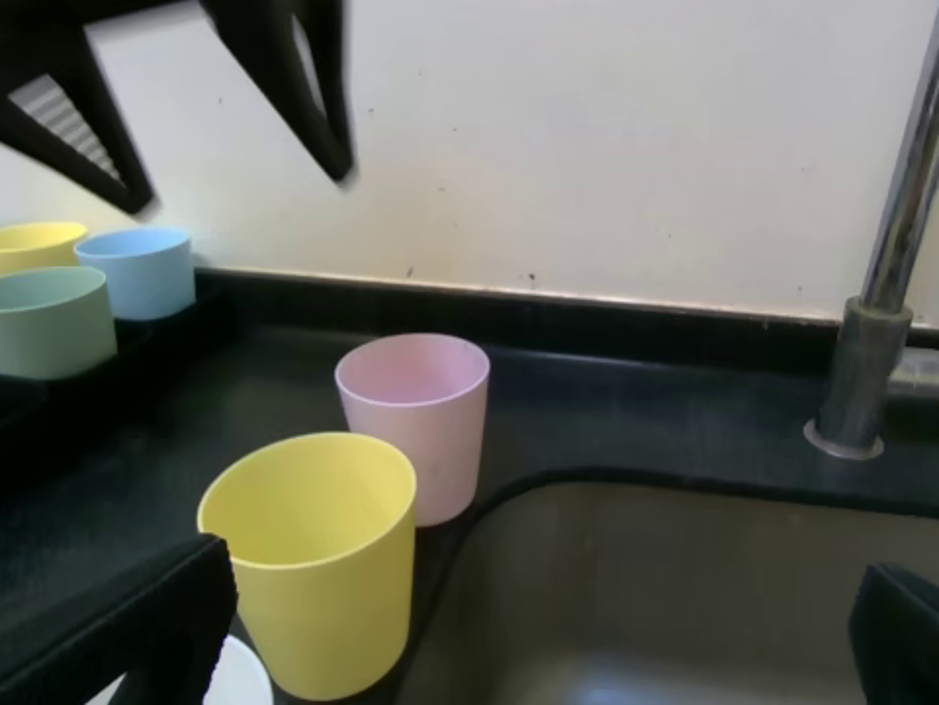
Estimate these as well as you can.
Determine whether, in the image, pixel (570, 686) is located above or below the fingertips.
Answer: Below
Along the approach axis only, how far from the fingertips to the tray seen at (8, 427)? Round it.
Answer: About 8 inches
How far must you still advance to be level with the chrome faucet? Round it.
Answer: About 10 inches
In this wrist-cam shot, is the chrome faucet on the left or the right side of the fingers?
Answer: Right
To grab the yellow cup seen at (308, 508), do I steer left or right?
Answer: Left
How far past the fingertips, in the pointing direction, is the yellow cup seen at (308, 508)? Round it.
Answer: About 5 inches
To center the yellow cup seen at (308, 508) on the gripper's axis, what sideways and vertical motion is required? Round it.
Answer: Left 4 inches, then down 4 inches
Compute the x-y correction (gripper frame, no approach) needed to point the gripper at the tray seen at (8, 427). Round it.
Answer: Left 11 inches, then down 5 inches
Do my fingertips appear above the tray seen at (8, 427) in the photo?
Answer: No
